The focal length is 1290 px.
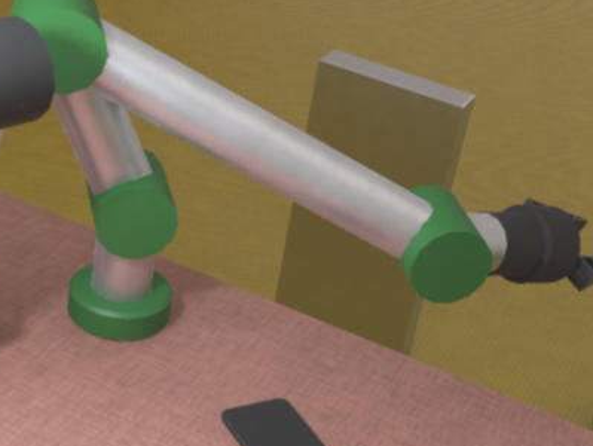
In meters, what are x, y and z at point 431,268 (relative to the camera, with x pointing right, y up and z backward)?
(0.128, -0.043, -1.229)

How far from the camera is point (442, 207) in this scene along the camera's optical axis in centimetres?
125.2

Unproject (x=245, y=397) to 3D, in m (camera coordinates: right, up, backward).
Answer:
(-0.050, -0.172, -1.270)

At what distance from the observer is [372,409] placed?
1287 mm

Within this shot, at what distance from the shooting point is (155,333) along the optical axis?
1331mm

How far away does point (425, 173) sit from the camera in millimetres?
2508

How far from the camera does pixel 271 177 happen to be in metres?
1.212

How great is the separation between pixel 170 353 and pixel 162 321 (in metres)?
0.038

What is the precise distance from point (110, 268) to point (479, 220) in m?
0.372

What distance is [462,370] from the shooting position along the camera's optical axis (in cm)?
281.6

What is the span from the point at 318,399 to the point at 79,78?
0.396 metres

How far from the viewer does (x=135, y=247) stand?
127.0 cm

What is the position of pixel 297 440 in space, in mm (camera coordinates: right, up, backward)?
(1, -205, -1212)

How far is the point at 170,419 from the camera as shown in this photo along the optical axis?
122.0cm

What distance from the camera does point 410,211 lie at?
1.234 m
